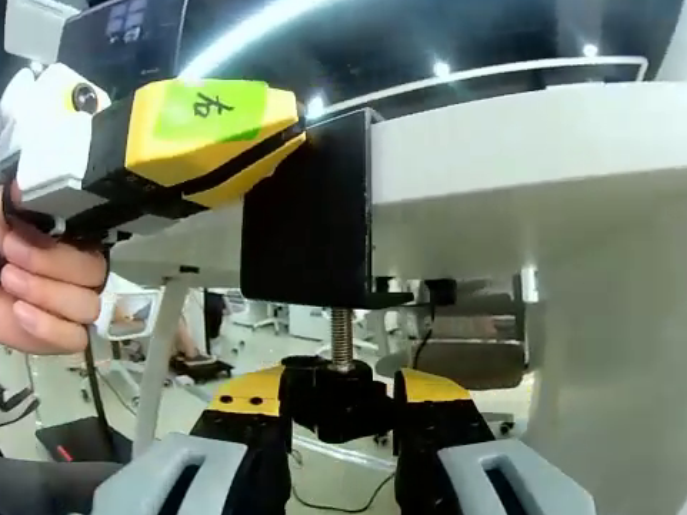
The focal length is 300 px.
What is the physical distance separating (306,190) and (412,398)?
7.1 centimetres

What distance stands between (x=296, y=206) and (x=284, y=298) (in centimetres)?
2.7

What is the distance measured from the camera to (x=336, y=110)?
10.999 ft

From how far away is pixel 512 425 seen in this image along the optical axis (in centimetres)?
98.7

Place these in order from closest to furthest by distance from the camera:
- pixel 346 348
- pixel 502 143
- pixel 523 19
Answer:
pixel 502 143, pixel 346 348, pixel 523 19

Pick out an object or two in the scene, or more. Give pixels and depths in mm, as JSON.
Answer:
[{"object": "clamp", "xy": [306, 221], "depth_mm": 84}, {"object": "black knob", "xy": [333, 398], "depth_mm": 99}, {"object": "bare threaded metal screw", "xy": [340, 334], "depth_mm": 104}]

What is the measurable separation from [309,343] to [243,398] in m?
2.745

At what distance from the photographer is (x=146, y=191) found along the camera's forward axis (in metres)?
0.077

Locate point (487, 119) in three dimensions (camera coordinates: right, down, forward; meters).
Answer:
(0.036, -0.033, 0.062)

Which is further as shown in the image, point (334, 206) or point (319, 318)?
point (319, 318)

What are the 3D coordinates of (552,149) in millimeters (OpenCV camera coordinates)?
(48, -24, 54)

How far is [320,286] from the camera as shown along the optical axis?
82 mm

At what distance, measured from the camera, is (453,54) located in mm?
2347

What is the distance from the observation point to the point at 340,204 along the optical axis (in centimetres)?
7.9

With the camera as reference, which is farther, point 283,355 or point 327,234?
point 283,355

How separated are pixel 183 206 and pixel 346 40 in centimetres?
295.3

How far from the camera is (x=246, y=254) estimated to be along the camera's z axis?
95 mm

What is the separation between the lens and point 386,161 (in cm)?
7.4
